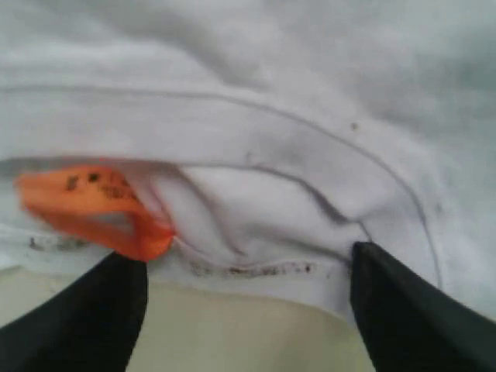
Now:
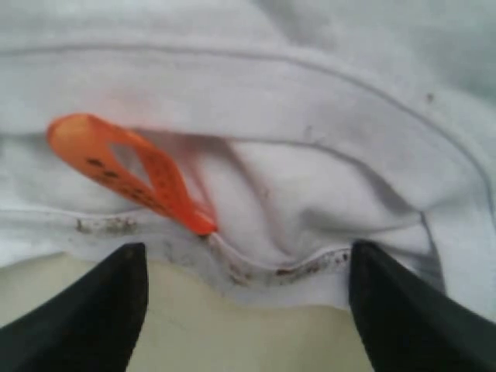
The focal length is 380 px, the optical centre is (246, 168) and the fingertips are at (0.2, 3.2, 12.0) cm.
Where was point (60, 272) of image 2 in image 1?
[17, 283]
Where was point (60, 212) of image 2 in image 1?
[14, 231]
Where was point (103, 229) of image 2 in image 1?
[55, 245]
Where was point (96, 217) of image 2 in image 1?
[48, 235]
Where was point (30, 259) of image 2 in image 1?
out of view
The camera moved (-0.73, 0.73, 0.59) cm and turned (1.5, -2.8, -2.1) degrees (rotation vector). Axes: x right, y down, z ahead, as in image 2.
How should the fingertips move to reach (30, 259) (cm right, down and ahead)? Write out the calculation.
In image 1: out of view, so can't triangulate
Depth by eye ~ 11.5 cm
Right of the camera = (x - centre x) * depth / focal length = (30 - 246) * 11.5 / 380 = -6.5 cm
Down from the camera = (y - centre y) * depth / focal length = (259 - 168) * 11.5 / 380 = 2.8 cm
Offset = (right, down, depth) - fingertips = (-6.5, 2.8, 11.5) - (0.2, 3.2, 12.0) = (-6.7, -0.4, -0.5) cm
If I closed now, would that point be between the fingertips? no
